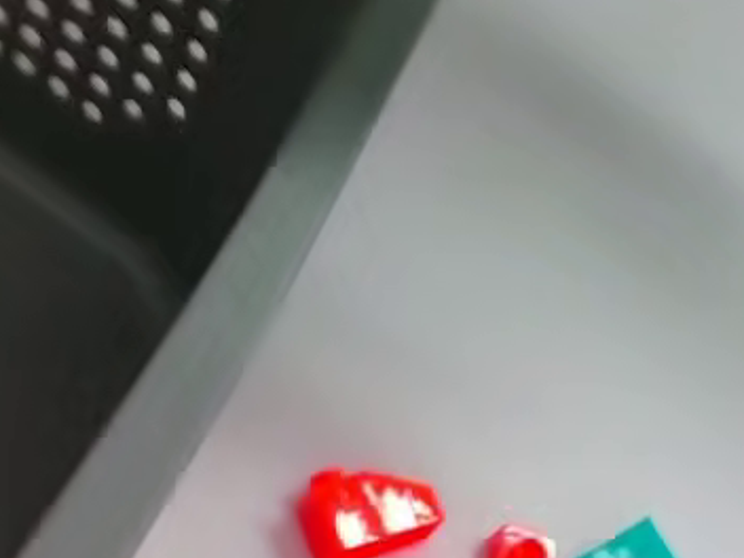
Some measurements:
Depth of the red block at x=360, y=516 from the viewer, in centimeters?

33 cm

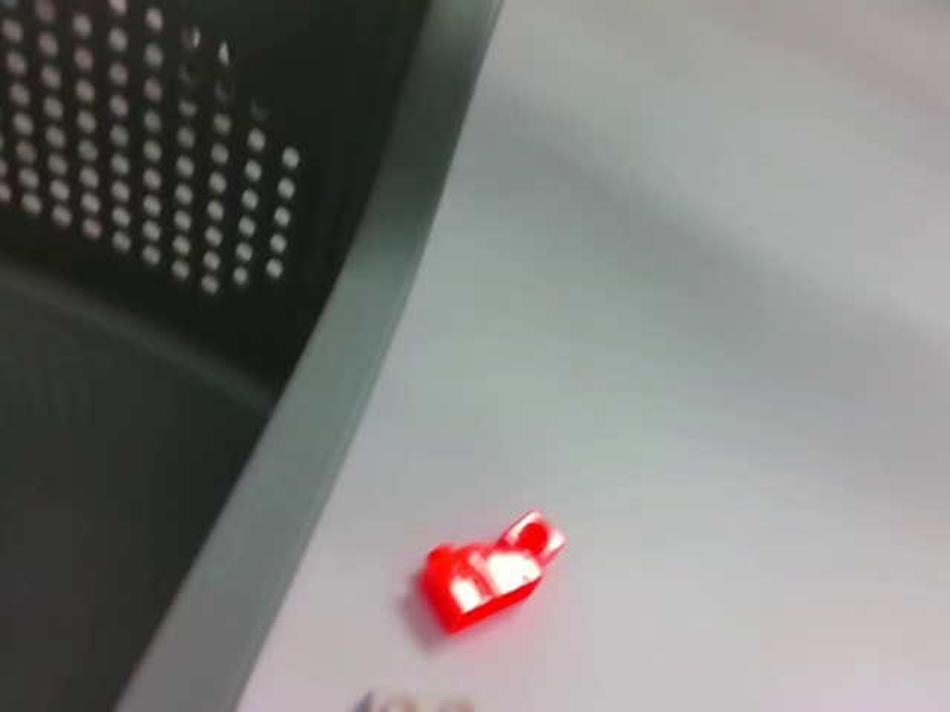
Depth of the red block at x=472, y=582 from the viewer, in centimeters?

27 cm

